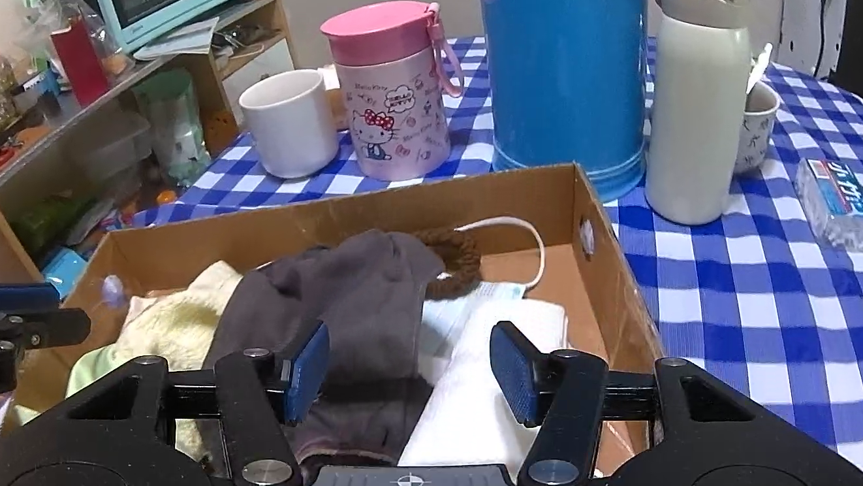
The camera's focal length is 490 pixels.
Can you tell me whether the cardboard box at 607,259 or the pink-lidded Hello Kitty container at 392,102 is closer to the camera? the cardboard box
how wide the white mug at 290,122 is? around 7.8 centimeters
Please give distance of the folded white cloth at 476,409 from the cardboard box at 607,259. around 10.4 centimeters
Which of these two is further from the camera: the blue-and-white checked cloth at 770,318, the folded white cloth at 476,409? the blue-and-white checked cloth
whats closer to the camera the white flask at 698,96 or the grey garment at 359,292 the grey garment
